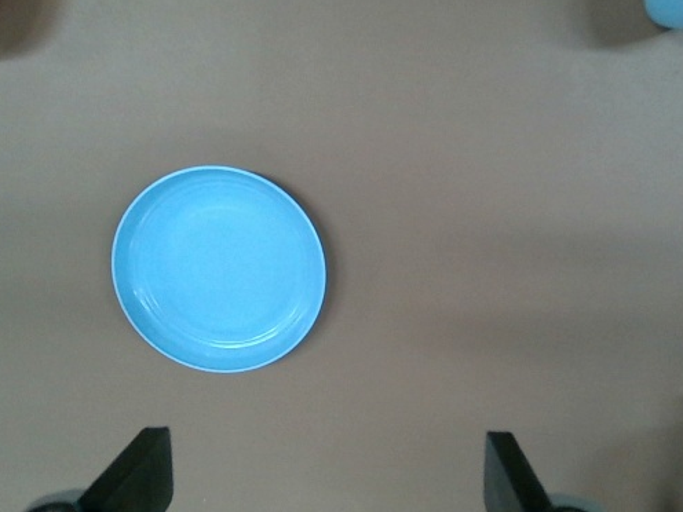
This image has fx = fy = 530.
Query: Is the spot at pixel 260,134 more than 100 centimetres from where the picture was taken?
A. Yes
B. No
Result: B
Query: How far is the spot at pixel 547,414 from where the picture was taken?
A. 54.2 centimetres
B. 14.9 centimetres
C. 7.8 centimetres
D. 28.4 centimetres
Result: A
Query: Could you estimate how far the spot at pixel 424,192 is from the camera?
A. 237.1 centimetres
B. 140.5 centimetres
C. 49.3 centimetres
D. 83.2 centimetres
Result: C
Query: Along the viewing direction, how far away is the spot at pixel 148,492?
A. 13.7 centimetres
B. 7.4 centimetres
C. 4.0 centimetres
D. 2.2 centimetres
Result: A
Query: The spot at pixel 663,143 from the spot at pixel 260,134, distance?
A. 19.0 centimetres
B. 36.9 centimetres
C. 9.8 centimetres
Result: B
